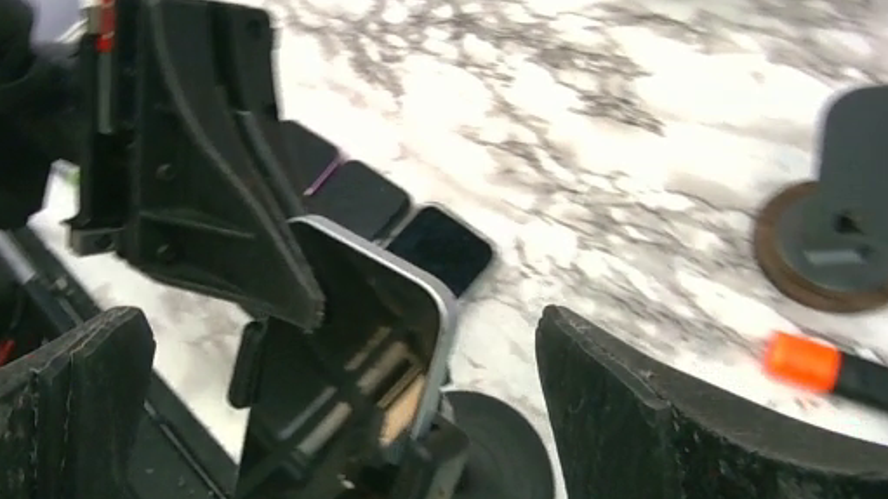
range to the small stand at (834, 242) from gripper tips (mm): 349
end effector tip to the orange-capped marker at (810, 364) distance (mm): 360
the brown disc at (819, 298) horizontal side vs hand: right
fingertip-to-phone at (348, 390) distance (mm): 76
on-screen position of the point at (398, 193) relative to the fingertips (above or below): above
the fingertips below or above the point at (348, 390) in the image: above
